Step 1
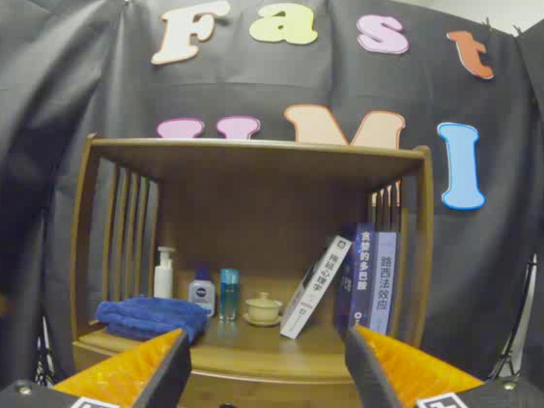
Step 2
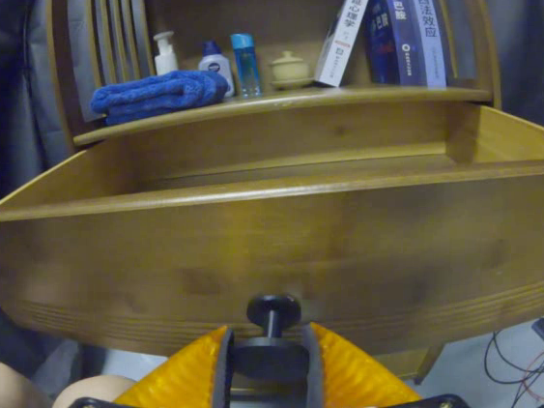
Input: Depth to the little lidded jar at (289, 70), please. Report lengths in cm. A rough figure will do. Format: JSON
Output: {"result_cm": 53}
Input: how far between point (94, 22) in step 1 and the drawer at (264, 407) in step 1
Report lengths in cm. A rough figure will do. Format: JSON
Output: {"result_cm": 141}
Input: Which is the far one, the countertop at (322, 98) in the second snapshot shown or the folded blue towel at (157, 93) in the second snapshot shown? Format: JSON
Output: {"result": "folded blue towel"}
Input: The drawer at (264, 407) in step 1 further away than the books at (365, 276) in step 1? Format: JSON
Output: {"result": false}
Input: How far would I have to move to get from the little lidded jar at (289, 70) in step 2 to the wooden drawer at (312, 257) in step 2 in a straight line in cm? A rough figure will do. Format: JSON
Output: {"result_cm": 49}
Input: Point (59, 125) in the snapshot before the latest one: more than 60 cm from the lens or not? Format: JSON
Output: {"result": true}
